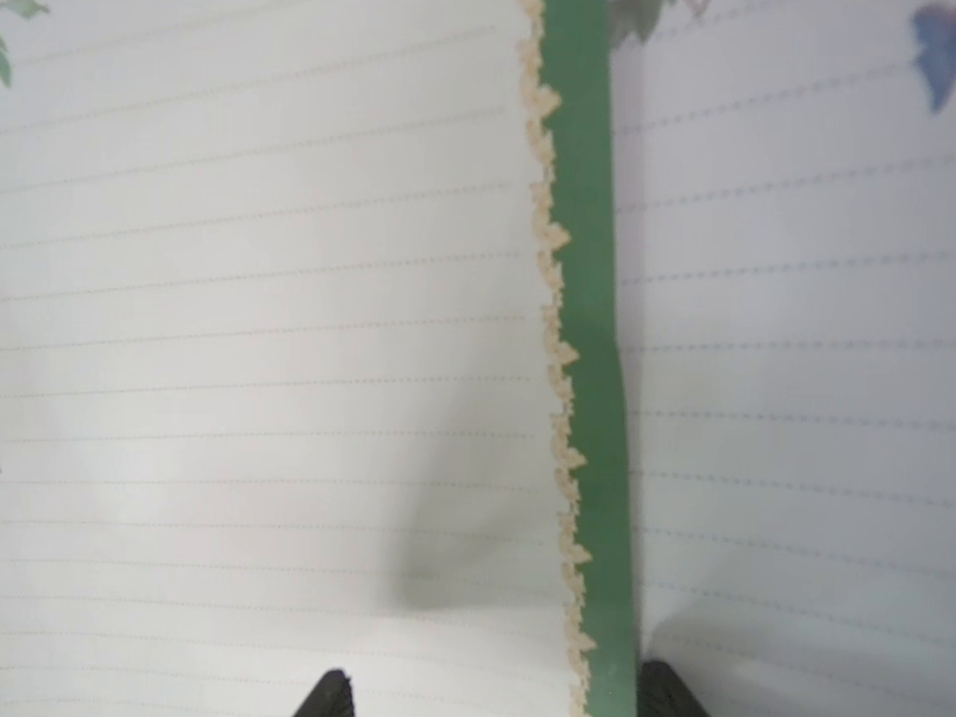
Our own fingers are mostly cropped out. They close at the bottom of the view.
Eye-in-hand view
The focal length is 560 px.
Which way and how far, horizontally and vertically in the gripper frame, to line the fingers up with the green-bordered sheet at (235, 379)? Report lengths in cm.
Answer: left: 4.6 cm, then up: 4.4 cm
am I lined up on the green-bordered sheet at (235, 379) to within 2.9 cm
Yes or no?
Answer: no
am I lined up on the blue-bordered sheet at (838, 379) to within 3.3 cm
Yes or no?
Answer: no
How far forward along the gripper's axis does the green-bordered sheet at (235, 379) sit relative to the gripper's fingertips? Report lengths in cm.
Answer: 2.5 cm
